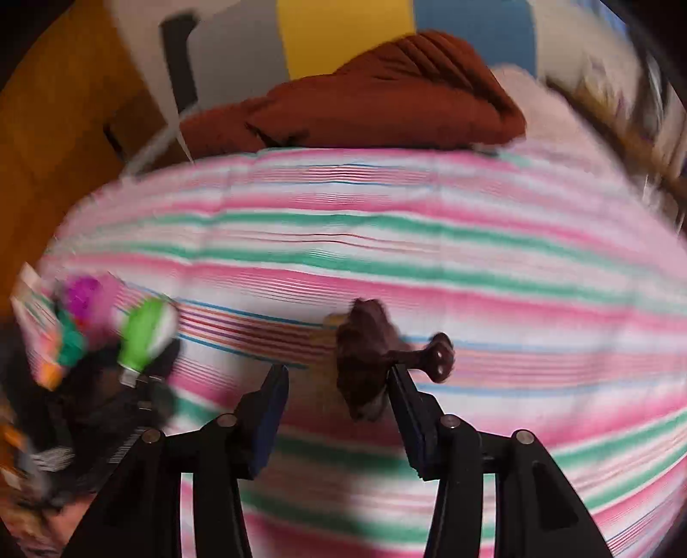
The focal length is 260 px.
Q: How far is point (511,441) from the brown brush seen at (365,356) (cm)? No need to be exact.
A: 8 cm
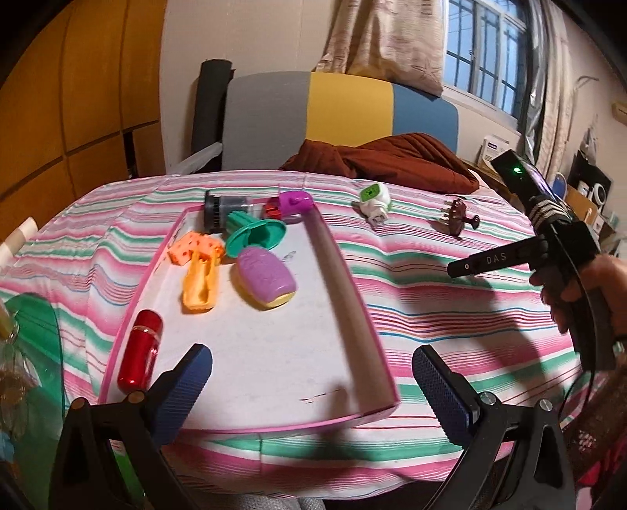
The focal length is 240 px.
Q: How far is the red metallic cylinder seen at (140,348) from point (113,205) (cm)? No need to be exact.
A: 47 cm
